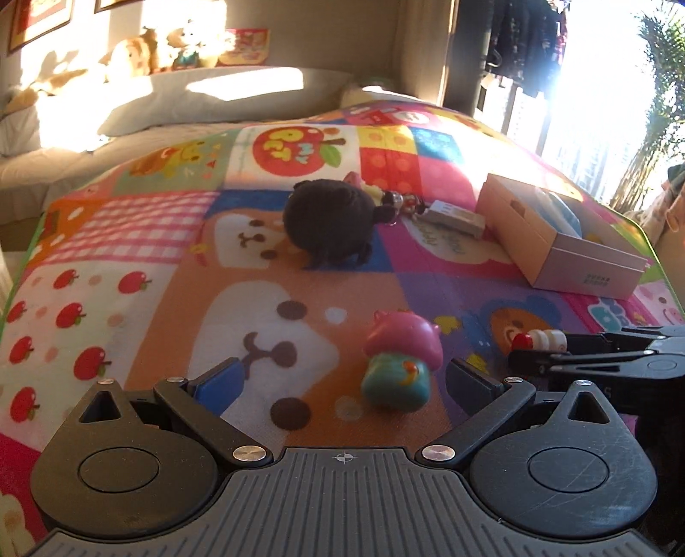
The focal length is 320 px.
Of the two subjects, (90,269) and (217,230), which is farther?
(217,230)

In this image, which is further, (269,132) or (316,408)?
(269,132)

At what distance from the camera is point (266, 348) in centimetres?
20.5

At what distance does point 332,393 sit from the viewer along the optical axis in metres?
0.18

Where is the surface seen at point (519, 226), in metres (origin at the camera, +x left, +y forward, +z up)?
(-0.209, 0.334, 0.067)

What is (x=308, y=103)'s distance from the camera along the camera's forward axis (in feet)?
4.15

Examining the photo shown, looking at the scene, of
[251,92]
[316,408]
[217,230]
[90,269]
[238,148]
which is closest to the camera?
[316,408]

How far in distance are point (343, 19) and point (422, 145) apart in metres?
1.30

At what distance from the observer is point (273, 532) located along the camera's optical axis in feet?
0.13

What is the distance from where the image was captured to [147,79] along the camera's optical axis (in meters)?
1.09

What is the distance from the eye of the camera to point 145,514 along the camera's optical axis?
0.120 ft

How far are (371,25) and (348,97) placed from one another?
0.60 m

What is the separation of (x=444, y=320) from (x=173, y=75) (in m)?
1.59

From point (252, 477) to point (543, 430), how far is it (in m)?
0.07

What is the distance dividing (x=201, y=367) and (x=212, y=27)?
1734 mm

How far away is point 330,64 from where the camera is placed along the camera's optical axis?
132.7cm

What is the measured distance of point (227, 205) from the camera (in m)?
0.37

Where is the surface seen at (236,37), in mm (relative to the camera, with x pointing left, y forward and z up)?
(532, 1192, 1227)

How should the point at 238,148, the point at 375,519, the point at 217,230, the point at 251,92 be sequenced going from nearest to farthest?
1. the point at 375,519
2. the point at 217,230
3. the point at 238,148
4. the point at 251,92

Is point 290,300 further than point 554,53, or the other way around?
point 554,53

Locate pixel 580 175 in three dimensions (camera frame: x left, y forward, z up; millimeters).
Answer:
(-2186, 2231, 984)

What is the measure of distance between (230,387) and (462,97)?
5.045 feet

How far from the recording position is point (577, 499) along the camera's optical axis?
0.04 meters
